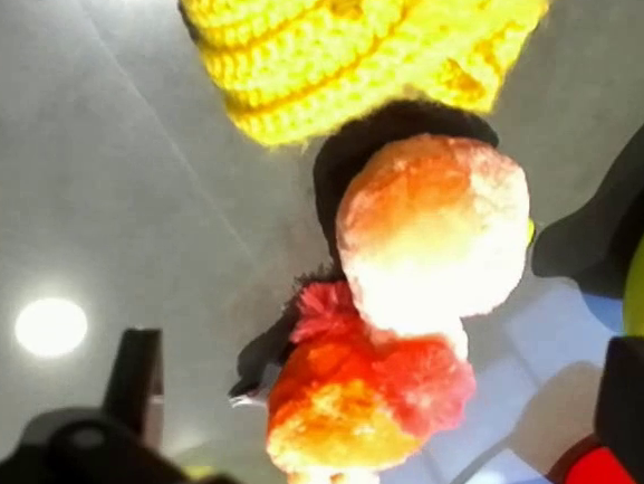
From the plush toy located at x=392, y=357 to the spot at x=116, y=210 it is 0.139 m.
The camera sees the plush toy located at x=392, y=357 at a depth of 0.370 m.
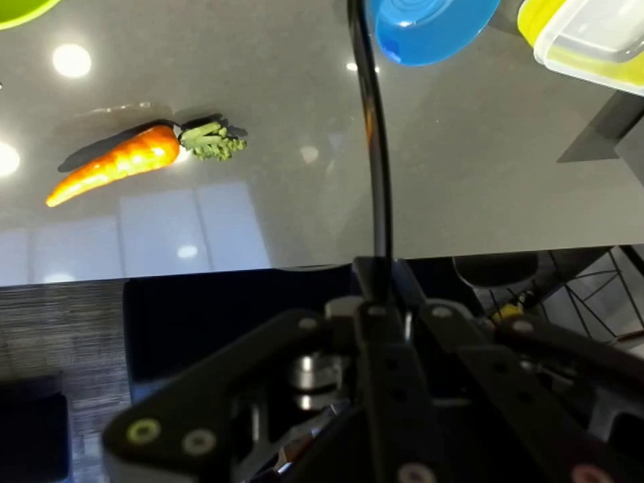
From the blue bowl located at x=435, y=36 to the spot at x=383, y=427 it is 0.477 m.
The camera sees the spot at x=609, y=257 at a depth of 3.679 m.
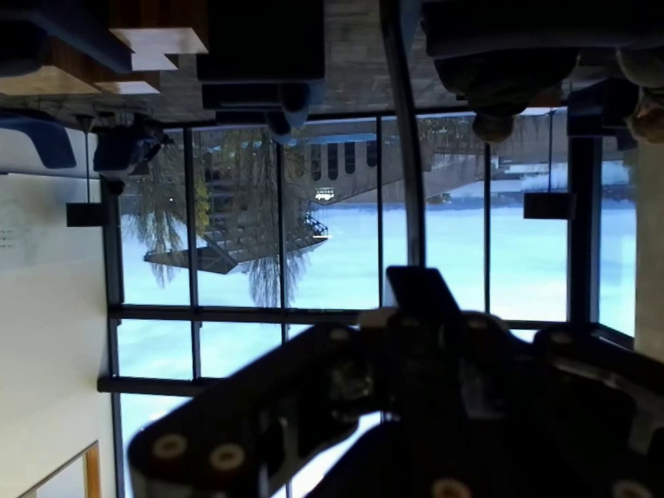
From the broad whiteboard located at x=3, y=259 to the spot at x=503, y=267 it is 5.765 m.
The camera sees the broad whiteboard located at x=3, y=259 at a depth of 5.263 m.
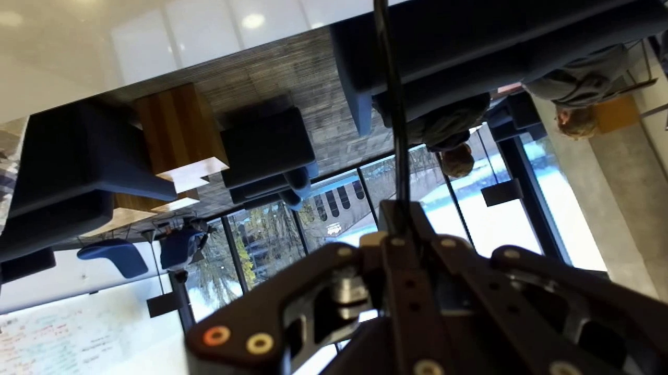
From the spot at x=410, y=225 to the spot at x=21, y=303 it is 5.546 m.
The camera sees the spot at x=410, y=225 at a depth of 0.144 m.
